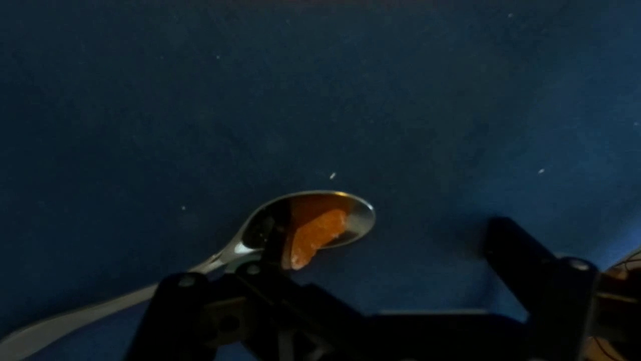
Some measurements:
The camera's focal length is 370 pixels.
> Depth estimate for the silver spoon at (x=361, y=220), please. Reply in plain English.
Roughly 162 mm from the viewpoint.
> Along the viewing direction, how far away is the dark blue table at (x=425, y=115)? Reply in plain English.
I'd say 156 mm.
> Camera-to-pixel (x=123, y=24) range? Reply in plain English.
I'd say 147 mm.
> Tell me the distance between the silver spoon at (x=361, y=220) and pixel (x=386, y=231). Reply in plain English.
~13 mm
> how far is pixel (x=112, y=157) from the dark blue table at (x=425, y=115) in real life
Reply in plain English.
The distance is about 134 mm.
